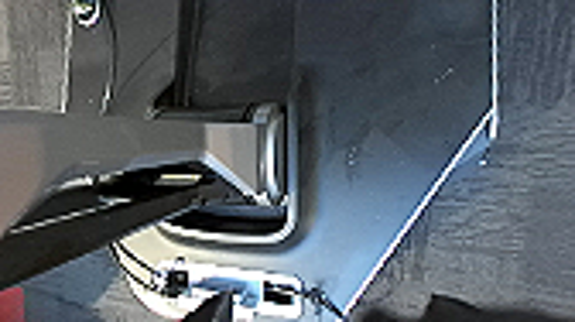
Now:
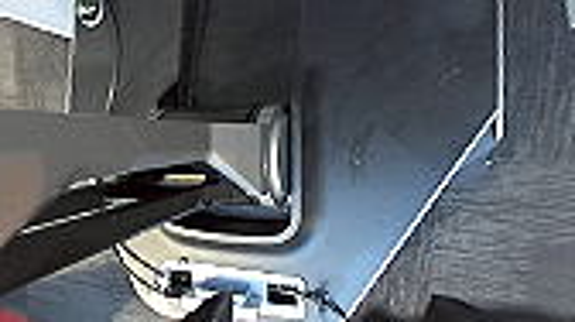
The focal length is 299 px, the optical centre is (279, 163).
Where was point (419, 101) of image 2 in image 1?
[414, 100]
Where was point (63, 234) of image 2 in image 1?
[55, 234]
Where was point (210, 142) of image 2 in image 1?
[205, 141]
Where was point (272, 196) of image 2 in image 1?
[268, 196]
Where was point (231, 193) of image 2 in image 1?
[227, 193]
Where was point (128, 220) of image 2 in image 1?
[120, 220]
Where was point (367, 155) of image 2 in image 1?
[363, 155]
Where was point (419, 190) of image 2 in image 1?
[414, 189]
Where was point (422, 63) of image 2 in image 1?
[417, 63]
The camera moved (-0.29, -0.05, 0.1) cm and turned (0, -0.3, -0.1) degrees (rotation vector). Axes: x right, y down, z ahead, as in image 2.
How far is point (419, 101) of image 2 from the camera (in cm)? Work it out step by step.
Same point in image 1: (414, 100)
Lens distortion: small
Corrected for the turn = (414, 100) rotated by (0, 0.3, 0.1) degrees = (416, 100)
Parallax in x = 416 - 419 = -3 px, too small to triangulate
Depth: about 35.4 cm
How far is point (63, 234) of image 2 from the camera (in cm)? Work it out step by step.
Same point in image 1: (55, 234)
Lens distortion: small
Corrected for the turn = (55, 234) rotated by (0, 0.3, 0.1) degrees = (57, 233)
Parallax in x = 57 - 63 = -6 px, too small to triangulate
Depth: about 14.5 cm
